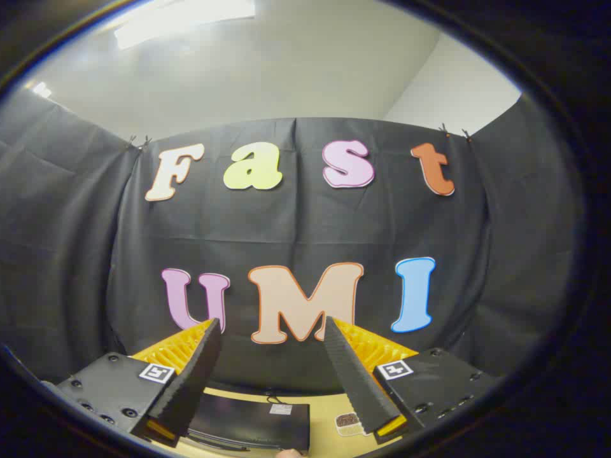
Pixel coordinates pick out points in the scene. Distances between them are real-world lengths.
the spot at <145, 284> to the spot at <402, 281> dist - 930mm.
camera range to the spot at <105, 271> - 564mm.
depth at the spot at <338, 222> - 671mm.
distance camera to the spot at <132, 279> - 597mm.
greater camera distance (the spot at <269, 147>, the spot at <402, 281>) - The spot at <269, 147>.
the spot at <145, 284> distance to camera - 599mm.
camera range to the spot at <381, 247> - 644mm.
